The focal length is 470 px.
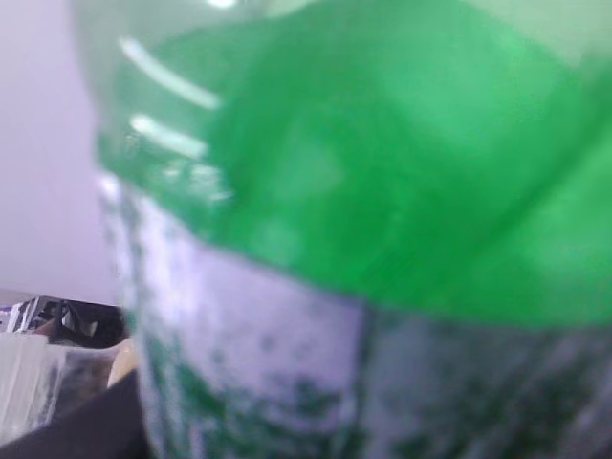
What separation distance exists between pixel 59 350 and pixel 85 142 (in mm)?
307

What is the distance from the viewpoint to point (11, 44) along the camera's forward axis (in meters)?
0.371

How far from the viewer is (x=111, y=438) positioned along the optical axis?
0.064m

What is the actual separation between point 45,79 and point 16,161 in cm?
9.1

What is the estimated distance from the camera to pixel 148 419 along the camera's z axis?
7.0 cm

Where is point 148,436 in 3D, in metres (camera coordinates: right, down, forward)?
(-0.022, 0.031, 0.066)

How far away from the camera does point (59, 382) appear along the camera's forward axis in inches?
6.81

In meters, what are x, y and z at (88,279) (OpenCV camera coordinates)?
(-0.257, 0.075, 0.552)

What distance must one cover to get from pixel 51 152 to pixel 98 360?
1.035 ft

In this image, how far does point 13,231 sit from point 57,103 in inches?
6.41

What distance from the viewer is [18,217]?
1.564 feet

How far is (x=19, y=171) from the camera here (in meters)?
0.445

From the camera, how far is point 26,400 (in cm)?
16.4

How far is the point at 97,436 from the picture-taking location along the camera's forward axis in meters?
0.065

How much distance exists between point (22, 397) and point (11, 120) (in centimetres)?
32.8

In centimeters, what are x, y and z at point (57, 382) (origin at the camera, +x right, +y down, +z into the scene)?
(-9.1, 6.1, 17.2)

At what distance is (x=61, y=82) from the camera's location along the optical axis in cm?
39.8
